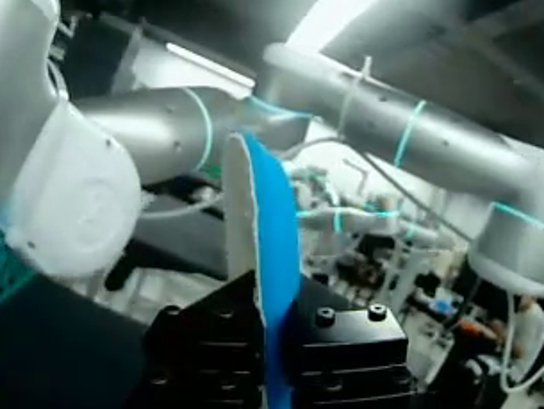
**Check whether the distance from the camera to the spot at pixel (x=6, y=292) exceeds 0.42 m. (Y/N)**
Y

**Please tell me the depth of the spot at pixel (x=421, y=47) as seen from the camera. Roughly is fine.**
298 cm

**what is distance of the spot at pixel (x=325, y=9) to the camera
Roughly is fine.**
222 cm

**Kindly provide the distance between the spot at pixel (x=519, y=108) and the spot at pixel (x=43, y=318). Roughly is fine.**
441 cm

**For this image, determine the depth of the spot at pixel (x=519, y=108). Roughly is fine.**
342 cm

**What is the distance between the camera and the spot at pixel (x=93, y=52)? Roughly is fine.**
162 cm

